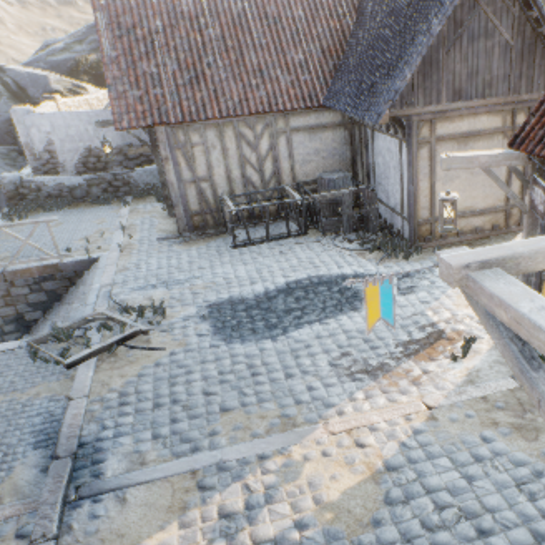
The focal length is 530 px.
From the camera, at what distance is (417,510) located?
5343mm

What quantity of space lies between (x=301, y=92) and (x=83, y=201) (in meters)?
9.95

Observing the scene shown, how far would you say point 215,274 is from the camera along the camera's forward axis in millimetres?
12718

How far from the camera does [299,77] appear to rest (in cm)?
1534

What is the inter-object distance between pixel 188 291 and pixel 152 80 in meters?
6.31

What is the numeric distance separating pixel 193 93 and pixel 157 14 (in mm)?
2734

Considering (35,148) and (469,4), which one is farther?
(35,148)

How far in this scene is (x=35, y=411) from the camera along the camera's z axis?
8.51 meters

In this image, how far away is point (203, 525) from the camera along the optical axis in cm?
572

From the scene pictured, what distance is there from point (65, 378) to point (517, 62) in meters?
10.9

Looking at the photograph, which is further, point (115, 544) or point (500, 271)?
point (115, 544)

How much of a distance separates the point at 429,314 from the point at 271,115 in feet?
26.1

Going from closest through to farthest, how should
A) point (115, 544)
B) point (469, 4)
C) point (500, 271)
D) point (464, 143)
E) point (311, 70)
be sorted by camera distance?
point (500, 271) → point (115, 544) → point (469, 4) → point (464, 143) → point (311, 70)

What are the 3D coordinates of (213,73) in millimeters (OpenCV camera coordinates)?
(-1399, -5119, 15269)

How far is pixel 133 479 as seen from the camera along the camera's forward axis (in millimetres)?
6621

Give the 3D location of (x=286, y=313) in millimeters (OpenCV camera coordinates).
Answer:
(326, 826, 10336)

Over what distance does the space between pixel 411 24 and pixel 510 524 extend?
10.5 metres

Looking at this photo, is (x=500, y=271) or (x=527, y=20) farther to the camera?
(x=527, y=20)

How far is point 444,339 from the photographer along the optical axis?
854cm

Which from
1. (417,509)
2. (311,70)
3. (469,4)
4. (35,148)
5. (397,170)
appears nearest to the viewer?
(417,509)

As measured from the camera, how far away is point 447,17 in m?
10.5

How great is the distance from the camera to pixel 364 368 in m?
8.13

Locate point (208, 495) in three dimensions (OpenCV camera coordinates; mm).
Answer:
(-731, 2639, 6134)
